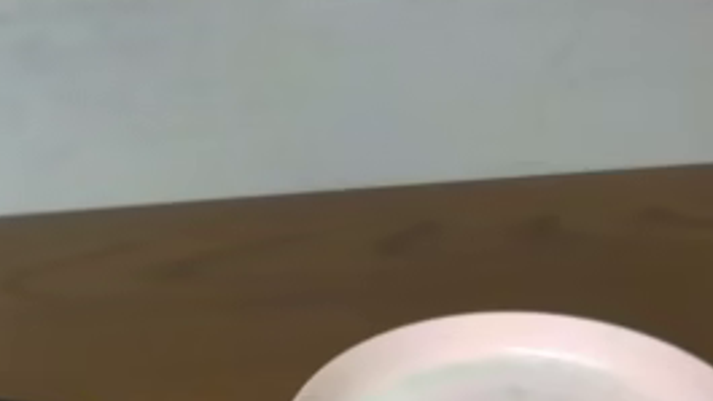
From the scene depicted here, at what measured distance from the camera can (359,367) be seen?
0.379m

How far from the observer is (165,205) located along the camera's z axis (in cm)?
62.2

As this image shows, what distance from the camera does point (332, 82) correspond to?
1.941ft

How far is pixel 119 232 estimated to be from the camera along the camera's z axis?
589mm

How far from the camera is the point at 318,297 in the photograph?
48.9 centimetres

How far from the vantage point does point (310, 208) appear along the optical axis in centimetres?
59.8

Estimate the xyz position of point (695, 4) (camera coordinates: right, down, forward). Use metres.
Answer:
(0.215, -0.123, 0.576)

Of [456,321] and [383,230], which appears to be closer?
[456,321]

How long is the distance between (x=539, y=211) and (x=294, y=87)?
0.180 m

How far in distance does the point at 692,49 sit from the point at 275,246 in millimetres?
299

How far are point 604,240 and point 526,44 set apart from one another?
142 mm

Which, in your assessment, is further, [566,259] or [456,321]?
[566,259]

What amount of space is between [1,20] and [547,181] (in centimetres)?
37.5

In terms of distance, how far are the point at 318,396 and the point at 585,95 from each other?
1.081ft

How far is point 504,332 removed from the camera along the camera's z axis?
0.402 m

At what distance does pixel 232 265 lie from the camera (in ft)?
1.745

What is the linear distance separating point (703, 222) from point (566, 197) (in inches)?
3.45

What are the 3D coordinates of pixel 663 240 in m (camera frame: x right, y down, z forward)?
(0.181, 0.025, 0.520)

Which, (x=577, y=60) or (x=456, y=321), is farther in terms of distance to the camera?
(x=577, y=60)

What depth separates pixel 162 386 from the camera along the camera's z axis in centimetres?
42.2

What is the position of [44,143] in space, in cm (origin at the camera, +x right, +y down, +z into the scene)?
(-21.5, -3.8, 60.7)
